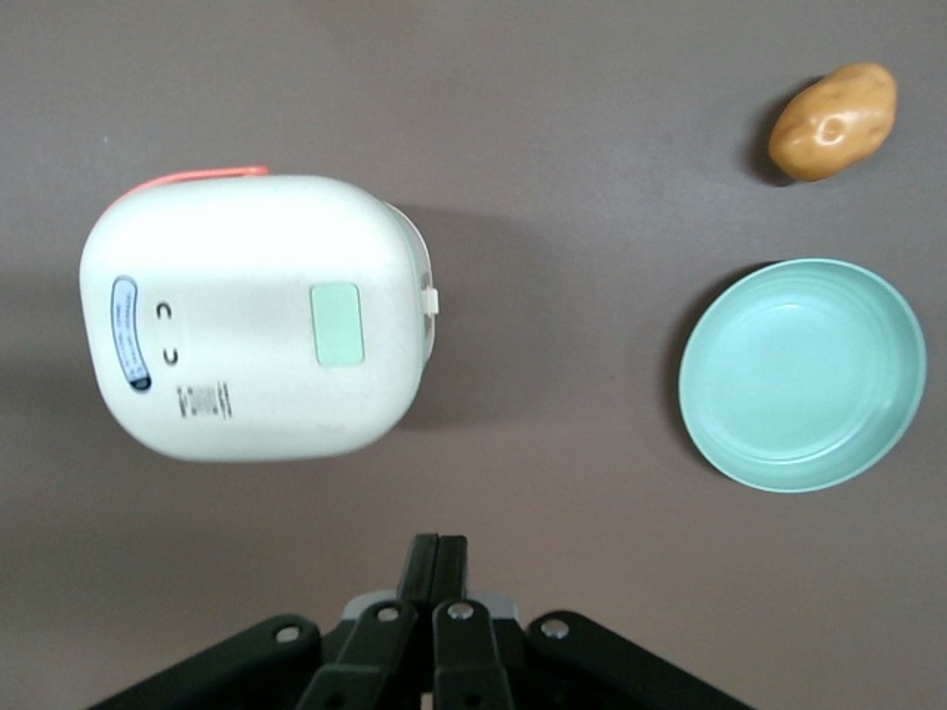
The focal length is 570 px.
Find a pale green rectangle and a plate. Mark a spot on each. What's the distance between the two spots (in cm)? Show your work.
Pale green rectangle: pixel (338, 324), depth ≈ 30.5 cm
Plate: pixel (802, 374), depth ≈ 47.9 cm
Difference across the image ≈ 35.0 cm
Depth difference = 47.9 - 30.5 = 17.4 cm
Distance = √(difference across the image² + depth difference²) = √(35.0² + 17.4²) = 39.1 cm
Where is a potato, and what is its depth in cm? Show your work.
Pixel: (832, 122)
Opposite edges: (812, 83), (856, 161)
Apparent span = √((856 - 812)² + (161 - 83)²) = 90 px
Actual span ≈ 6.6 cm
Depth = focal length · actual span / apparent span = 570 · 6.6 / 90 = 41.8 cm
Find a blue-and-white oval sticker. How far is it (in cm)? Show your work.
Pixel: (127, 335)
Opposite edges: (119, 277), (135, 387)
Apparent span = √((135 - 119)² + (387 - 277)²) = 111 px
Actual span ≈ 6.0 cm
Depth = focal length · actual span / apparent span = 570 · 6.0 / 111 = 30.8 cm
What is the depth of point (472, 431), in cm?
50.4
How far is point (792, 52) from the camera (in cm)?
43.9
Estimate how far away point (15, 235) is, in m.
0.48
